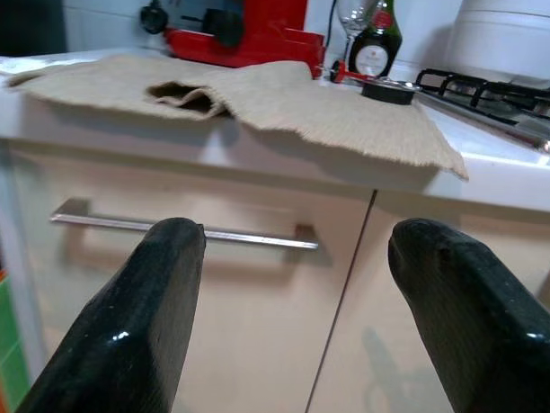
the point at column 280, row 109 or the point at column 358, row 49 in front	point at column 280, row 109
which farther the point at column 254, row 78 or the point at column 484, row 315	point at column 254, row 78
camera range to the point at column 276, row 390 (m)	0.40
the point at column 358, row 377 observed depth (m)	0.40
